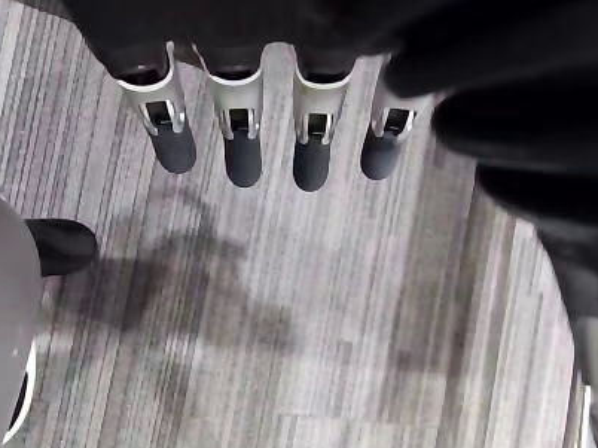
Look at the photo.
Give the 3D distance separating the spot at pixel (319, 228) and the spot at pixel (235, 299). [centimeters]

16.7 cm

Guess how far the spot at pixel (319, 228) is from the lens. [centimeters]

69.1 cm

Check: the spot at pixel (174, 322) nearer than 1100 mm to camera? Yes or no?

Yes

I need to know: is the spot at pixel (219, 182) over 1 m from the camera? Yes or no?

No

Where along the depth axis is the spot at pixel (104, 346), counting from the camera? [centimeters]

56.6 cm

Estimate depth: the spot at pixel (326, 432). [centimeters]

66.4 cm

